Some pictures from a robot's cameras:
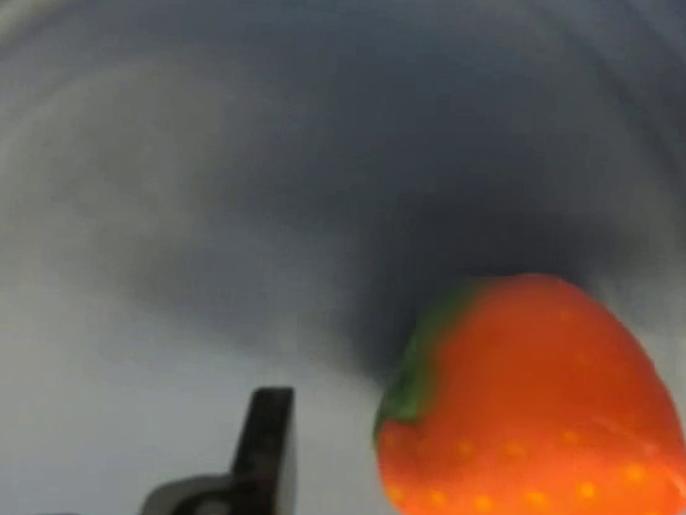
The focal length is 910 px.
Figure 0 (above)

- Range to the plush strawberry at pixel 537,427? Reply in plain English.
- It's about 144 mm away.
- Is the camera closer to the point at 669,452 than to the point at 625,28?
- Yes
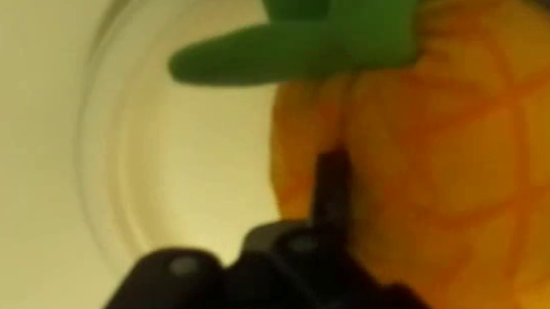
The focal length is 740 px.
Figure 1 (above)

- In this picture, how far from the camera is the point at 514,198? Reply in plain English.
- I'd say 148 mm.
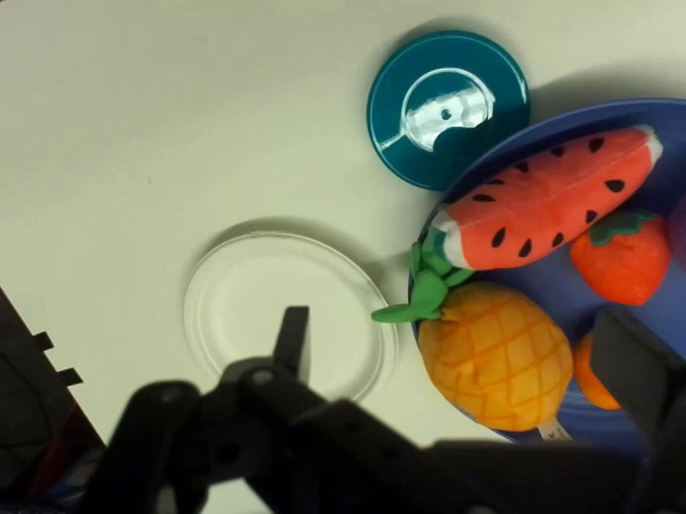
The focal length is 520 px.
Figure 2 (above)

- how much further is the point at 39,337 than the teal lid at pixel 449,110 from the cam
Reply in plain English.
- That's about 171 mm.
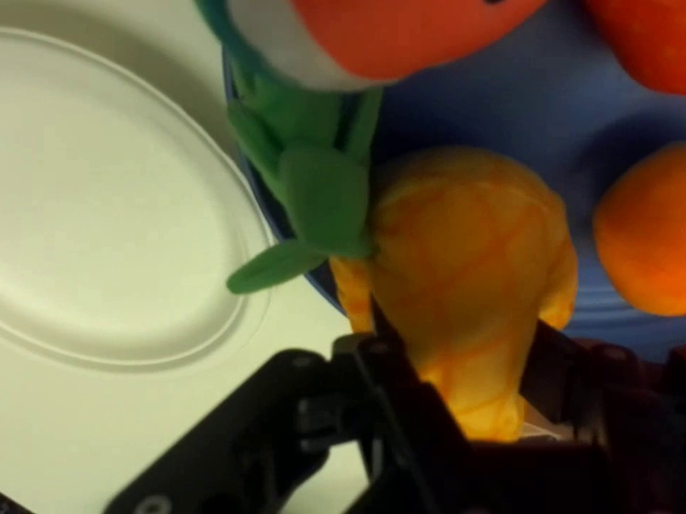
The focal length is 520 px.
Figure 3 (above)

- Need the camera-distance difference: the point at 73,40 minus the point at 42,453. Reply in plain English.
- Close to -189 mm.
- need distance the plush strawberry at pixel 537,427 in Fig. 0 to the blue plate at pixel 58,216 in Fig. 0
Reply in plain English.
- Just about 102 mm.
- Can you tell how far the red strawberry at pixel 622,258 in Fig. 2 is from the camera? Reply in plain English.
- The red strawberry at pixel 622,258 in Fig. 2 sits about 291 mm away.
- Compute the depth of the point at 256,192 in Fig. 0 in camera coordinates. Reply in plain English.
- 182 mm or so.
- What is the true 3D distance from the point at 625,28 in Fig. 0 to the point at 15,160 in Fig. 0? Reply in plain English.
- They're about 118 mm apart.
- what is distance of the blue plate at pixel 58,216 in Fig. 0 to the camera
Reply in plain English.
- It's about 183 mm away.
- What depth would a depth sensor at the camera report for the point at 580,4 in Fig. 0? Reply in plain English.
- The point at 580,4 in Fig. 0 sits about 168 mm away.
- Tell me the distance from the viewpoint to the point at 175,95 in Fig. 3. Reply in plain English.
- The point at 175,95 in Fig. 3 sits about 191 mm away.
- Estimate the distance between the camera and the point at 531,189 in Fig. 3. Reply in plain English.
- It's 145 mm away.
